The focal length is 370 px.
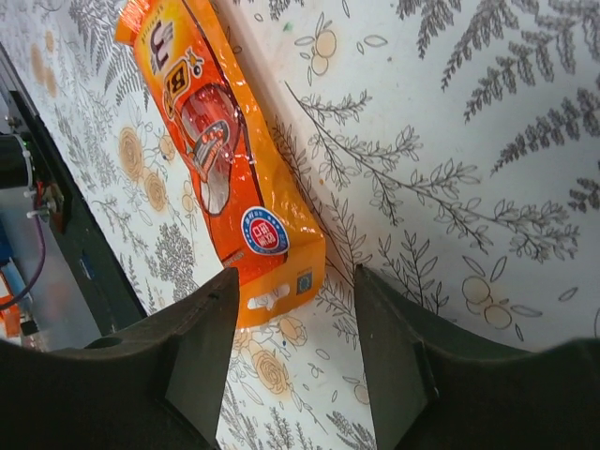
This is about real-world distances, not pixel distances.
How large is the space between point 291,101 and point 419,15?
0.202 feet

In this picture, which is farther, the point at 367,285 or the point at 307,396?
the point at 307,396

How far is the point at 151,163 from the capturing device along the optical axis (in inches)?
10.07

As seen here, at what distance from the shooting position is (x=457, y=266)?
124 millimetres

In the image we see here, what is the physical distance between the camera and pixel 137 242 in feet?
0.986

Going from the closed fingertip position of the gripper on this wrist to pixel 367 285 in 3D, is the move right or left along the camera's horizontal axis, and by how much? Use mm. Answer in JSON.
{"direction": "right", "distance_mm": 24}

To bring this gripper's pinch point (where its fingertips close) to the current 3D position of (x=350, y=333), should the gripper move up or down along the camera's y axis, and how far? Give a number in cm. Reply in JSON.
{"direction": "down", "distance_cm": 2.7}

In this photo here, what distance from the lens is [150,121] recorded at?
24.5 centimetres

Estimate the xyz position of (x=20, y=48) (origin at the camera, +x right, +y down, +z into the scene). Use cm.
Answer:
(-31.6, -20.4, 41.1)

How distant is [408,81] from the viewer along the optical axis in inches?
4.81

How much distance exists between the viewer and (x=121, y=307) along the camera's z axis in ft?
1.210

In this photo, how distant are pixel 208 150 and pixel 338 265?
0.079 metres

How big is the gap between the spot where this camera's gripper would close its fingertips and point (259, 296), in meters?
0.022

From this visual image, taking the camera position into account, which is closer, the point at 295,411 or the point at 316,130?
the point at 316,130

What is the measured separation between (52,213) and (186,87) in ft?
1.253

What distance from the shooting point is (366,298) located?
0.122 meters

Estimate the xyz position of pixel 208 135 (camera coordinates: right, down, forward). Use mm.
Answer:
(-42, -42, 166)

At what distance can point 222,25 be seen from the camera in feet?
0.583

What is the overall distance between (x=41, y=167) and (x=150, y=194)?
26.4 cm

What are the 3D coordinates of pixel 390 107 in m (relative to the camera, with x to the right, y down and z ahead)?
(0.032, -0.043, 0.129)

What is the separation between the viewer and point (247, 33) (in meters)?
0.167

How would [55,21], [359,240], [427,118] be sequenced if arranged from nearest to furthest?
1. [427,118]
2. [359,240]
3. [55,21]

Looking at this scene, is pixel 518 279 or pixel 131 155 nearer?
pixel 518 279

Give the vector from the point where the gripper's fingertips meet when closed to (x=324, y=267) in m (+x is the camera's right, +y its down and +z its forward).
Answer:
(0.012, -0.003, 0.008)

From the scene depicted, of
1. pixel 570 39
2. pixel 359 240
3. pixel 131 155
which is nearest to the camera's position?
pixel 570 39

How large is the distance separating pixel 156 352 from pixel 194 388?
0.077ft

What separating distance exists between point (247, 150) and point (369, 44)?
0.061 metres
